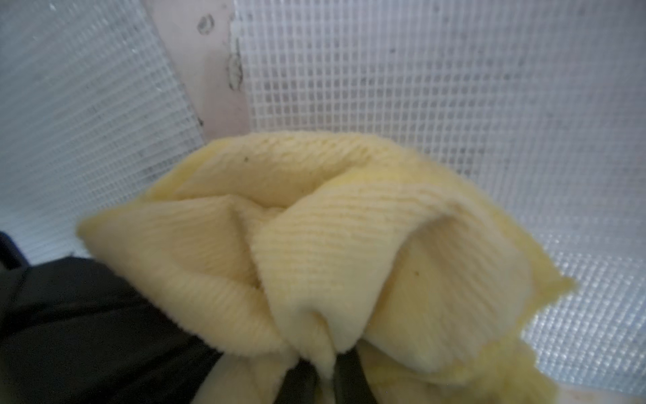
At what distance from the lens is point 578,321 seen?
0.089 meters

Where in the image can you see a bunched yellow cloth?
(331, 245)

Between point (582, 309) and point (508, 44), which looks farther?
point (582, 309)

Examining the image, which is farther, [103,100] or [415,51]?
[103,100]

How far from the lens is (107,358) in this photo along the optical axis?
0.059m

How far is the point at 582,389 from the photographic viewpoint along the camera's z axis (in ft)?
0.326

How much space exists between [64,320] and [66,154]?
0.077 metres

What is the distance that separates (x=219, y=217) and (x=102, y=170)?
0.076 metres

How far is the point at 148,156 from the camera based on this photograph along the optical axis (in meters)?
0.096

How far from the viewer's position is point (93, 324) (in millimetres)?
64

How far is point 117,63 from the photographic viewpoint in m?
0.085

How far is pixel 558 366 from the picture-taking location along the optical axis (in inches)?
3.83

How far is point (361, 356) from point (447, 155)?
0.072 metres

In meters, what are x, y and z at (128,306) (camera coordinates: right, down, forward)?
(-0.061, 0.032, 0.072)

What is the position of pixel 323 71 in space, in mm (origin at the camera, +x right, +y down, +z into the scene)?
(1, -40, 76)

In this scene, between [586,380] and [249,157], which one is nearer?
[249,157]

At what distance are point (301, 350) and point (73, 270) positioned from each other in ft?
0.259

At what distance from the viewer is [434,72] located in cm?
7.1
